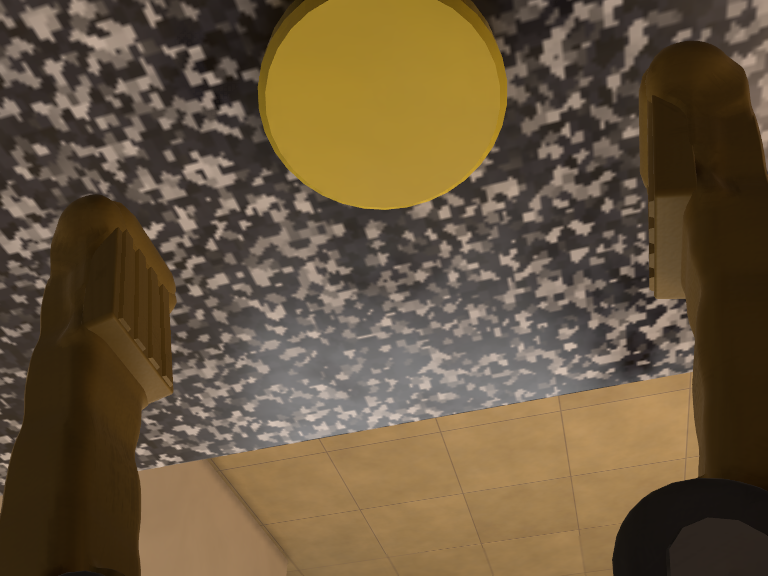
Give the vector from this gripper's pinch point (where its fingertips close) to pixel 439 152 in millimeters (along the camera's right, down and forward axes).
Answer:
(15, -12, 29)

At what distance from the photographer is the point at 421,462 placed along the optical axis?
1.89 meters

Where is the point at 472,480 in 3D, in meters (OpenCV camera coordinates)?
(0.266, 0.579, 1.953)

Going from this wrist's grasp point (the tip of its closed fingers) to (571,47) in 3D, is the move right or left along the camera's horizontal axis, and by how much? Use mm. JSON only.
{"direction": "right", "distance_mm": 46}

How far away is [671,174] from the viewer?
0.09 m

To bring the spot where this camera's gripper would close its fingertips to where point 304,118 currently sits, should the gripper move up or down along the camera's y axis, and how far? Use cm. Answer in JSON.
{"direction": "up", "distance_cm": 1.9}

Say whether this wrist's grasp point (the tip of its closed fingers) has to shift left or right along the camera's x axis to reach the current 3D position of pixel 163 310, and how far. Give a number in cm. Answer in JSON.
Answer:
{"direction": "left", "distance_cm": 4.4}

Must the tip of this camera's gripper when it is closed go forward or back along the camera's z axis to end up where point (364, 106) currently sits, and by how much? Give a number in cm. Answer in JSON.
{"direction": "forward", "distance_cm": 2.1}

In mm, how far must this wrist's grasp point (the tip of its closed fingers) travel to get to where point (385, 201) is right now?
39

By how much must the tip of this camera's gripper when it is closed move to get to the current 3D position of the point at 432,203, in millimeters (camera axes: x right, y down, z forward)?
(14, -2, 51)

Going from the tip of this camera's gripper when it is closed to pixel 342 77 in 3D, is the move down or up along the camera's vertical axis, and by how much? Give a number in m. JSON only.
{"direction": "up", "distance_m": 0.027}

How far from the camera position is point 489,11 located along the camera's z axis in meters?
0.15

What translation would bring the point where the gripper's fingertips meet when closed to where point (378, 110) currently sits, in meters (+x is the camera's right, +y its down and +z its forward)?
(-0.001, -0.021, 0.021)

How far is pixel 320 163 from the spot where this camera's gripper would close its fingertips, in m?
0.04

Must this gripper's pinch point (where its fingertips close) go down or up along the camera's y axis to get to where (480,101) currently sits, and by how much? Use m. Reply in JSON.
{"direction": "up", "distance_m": 0.023}

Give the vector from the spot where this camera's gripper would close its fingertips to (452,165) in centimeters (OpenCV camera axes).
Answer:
(1.8, -1.0, 3.2)

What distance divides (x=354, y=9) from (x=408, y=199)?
1.99 inches

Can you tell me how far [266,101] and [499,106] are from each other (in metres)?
0.06

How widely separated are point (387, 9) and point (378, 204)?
0.165ft

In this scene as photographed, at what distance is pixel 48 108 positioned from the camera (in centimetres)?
16.5
